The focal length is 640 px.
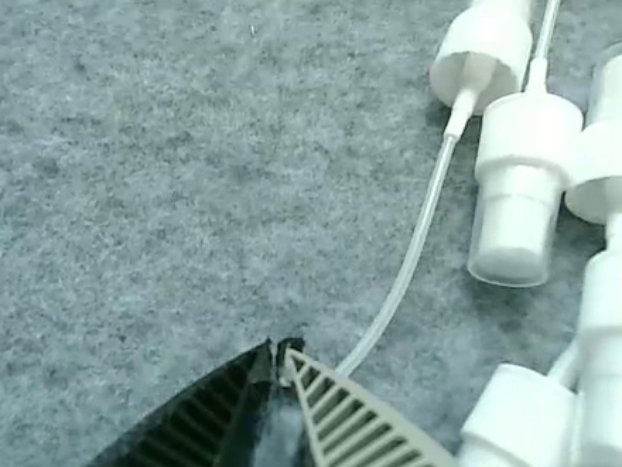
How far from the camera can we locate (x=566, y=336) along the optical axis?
0.147m

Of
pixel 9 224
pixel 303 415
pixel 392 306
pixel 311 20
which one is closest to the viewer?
pixel 303 415

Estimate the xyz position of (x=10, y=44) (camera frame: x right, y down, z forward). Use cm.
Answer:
(-8.7, -5.5, 18.7)

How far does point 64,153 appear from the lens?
6.71 inches

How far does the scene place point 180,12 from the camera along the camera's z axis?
0.623 feet

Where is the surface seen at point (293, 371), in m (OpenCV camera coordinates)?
(-0.003, 0.027, 0.125)

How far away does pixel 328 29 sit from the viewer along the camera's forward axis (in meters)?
0.186

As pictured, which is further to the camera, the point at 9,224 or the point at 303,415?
the point at 9,224

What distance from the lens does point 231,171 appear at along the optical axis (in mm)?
167

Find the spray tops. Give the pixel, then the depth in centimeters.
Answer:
(520, 200), 14.4 centimeters

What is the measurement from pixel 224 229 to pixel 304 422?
0.064 m

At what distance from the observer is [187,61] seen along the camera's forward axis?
0.182 metres

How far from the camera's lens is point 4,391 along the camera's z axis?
14.4cm

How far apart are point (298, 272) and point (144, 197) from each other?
1.78 inches

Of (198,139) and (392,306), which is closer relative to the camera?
(392,306)

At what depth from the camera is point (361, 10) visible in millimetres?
189

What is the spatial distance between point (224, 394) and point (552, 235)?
81 millimetres

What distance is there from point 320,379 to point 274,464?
0.098 ft
